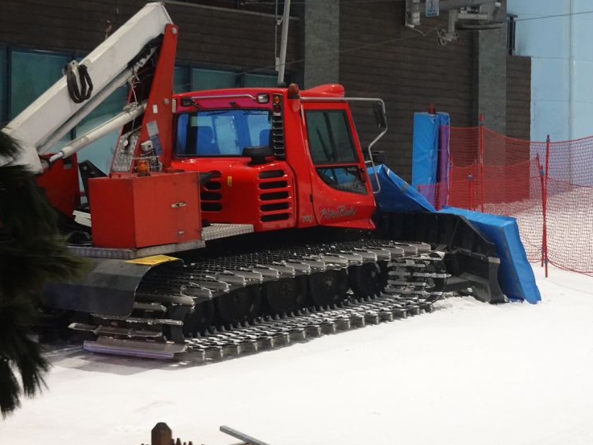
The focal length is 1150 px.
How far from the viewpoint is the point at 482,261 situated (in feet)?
49.4

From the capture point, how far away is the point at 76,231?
40.1 ft

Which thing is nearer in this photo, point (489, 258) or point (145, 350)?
point (145, 350)

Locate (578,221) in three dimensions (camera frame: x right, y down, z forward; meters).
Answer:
(6.41, -0.02, 26.15)

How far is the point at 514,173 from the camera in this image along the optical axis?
89.1ft

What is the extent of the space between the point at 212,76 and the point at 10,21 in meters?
4.68

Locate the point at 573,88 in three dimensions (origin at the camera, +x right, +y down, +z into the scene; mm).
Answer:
(7516, -3649, 31122)

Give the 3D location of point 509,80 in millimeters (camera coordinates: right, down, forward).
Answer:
(5433, -3609, 29194)

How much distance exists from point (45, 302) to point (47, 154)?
61.4 inches

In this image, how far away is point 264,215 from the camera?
12.6 metres

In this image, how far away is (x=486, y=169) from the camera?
25.9 metres

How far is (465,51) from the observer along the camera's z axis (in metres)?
27.7

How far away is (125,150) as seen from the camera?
12818 millimetres

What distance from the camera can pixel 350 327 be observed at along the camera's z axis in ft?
42.4

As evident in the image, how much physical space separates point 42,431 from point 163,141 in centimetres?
531

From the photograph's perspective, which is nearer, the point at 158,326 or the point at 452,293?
the point at 158,326

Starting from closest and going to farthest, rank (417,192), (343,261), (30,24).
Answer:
(343,261) → (417,192) → (30,24)

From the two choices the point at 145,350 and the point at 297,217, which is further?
the point at 297,217

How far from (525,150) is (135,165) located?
1847 cm

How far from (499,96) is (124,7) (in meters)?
11.5

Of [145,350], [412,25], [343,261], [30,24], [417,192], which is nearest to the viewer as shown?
[145,350]

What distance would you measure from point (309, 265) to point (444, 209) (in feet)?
12.4

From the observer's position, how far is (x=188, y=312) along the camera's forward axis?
37.4ft
